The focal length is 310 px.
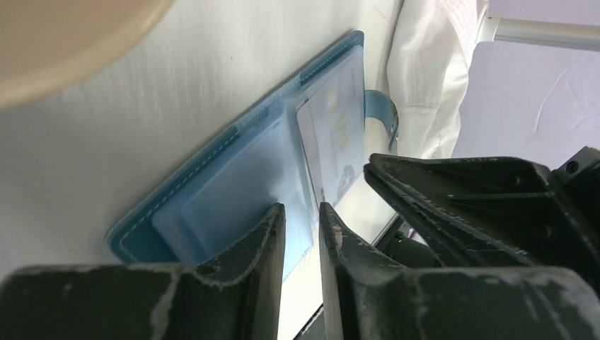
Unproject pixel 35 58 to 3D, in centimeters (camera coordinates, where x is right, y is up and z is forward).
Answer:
(-5.7, 2.4, 6.4)

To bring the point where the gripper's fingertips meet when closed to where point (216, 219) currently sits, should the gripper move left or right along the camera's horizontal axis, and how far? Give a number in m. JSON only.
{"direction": "left", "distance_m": 0.030}

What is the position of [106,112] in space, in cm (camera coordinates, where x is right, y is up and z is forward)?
(-5.2, 1.5, 7.9)

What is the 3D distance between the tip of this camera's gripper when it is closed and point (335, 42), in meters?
0.09

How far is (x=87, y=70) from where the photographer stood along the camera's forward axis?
7.3 cm

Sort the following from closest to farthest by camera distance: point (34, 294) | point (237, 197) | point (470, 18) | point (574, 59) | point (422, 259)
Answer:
point (34, 294)
point (237, 197)
point (470, 18)
point (422, 259)
point (574, 59)

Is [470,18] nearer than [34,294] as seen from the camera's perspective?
No

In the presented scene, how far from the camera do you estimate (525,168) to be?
14.9 centimetres

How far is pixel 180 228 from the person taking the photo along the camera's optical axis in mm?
99

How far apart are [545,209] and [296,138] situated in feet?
0.38

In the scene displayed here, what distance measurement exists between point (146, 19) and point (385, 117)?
156mm

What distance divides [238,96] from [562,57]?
1.879 ft

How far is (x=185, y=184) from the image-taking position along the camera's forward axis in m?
0.10

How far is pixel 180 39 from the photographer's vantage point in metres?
0.09

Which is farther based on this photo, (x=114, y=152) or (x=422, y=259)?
(x=422, y=259)

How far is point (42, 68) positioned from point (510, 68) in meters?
0.62

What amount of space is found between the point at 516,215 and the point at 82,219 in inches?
6.66

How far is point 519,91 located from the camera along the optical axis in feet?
1.70

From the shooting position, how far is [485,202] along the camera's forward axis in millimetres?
140

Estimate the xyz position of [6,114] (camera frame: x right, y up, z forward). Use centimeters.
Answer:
(-6.2, 1.2, 6.3)

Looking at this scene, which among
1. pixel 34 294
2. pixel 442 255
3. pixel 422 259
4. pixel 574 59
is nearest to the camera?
pixel 34 294

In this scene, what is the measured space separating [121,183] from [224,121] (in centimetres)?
4.1

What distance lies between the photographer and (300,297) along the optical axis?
0.23 meters

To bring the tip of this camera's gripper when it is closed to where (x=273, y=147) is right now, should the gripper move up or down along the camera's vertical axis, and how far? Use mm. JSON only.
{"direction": "up", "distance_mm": 28}

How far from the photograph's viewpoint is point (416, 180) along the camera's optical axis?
145 mm

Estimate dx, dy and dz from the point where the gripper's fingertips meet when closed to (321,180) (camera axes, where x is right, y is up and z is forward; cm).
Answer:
(1.1, 1.3, 2.5)
